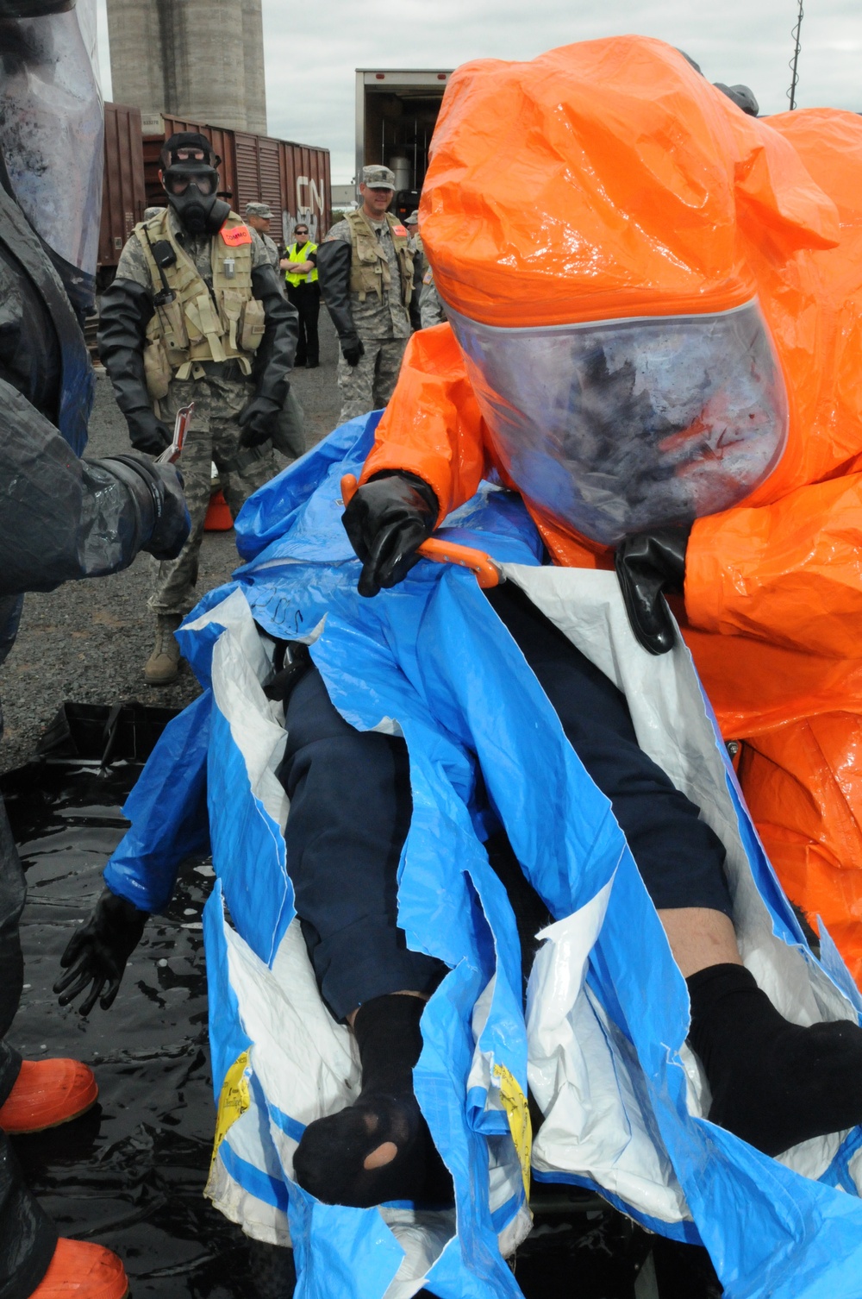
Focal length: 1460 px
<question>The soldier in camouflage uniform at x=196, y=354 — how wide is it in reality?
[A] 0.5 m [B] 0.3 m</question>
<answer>A</answer>
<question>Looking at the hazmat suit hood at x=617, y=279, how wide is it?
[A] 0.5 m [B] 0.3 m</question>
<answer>A</answer>
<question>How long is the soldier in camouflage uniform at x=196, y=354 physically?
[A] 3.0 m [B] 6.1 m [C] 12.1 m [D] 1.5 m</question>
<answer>D</answer>
